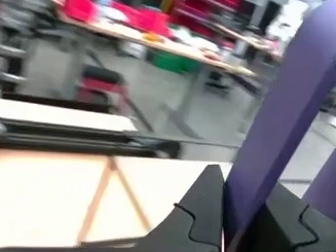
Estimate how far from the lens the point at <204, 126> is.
Roughly 334.4 cm
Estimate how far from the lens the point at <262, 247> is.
Roughly 7.3 cm
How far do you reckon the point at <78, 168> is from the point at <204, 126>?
Roughly 279.7 cm
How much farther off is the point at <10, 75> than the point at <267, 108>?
Roughly 197.6 cm
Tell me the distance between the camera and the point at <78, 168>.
Roughly 59.9 cm
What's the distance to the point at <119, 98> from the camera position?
Roughly 280.1 cm
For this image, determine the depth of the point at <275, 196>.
Roughly 7.8 cm
